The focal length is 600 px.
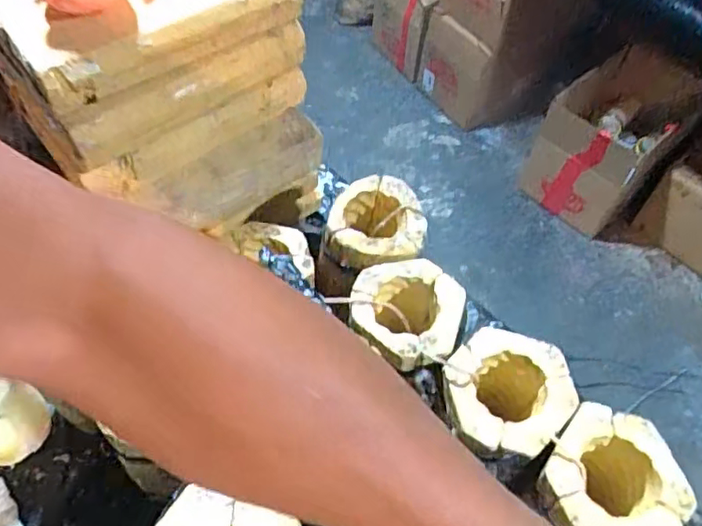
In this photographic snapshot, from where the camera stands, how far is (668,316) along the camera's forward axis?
1519mm

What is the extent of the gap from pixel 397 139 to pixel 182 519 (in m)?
1.546

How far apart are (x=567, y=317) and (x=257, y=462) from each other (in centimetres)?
135.9

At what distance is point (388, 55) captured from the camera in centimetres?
196.4

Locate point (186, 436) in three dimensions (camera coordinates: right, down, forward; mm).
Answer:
(-64, 67, 233)

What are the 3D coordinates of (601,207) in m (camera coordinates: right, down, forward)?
(0.646, -0.143, 1.570)

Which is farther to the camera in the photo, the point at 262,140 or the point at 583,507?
the point at 262,140

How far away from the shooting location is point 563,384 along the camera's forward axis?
446mm

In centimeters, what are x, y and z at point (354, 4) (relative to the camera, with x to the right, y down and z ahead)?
(1.2, -91.2, 209.4)

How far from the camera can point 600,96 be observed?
1638 mm

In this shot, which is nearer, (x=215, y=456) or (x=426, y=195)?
(x=215, y=456)

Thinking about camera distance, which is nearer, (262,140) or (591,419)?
(591,419)

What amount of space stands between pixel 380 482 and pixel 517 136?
1.684 meters

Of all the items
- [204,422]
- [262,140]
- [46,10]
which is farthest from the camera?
[262,140]

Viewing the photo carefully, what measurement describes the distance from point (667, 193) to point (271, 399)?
1623 millimetres

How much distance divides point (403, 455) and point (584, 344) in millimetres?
1297

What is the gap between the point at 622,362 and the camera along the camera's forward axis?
1.408 metres

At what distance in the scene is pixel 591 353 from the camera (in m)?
1.415

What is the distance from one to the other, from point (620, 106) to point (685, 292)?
1.725 feet

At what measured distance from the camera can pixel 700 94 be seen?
163.1cm

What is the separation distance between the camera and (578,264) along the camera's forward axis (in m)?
1.585

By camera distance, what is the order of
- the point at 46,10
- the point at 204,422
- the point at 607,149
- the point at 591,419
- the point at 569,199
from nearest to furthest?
the point at 204,422 < the point at 46,10 < the point at 591,419 < the point at 607,149 < the point at 569,199

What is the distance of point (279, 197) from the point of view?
631 mm
